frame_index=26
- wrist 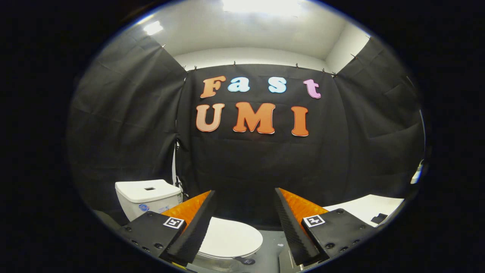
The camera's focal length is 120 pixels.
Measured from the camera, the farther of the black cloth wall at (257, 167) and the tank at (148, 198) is the black cloth wall.
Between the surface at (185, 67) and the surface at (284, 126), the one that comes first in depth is the surface at (284, 126).
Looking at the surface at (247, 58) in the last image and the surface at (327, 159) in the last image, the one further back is the surface at (247, 58) in the last image.
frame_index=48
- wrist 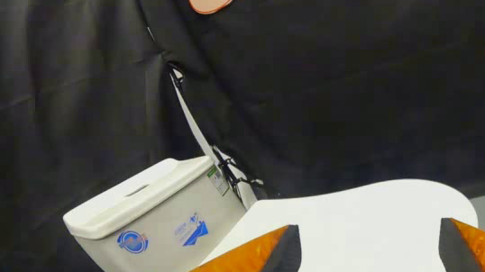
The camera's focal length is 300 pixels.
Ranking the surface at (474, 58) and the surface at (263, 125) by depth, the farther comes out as the surface at (263, 125).
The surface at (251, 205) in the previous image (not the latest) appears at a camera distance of 44.0 inches.
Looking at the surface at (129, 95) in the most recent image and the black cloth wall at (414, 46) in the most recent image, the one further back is the surface at (129, 95) in the most recent image.
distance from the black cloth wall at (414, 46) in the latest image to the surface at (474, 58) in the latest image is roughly 6.5 inches
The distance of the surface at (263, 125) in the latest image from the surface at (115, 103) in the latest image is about 21.7 inches.
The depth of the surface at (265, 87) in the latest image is 37.1 inches.
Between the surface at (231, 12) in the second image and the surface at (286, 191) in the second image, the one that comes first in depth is the surface at (231, 12) in the second image.
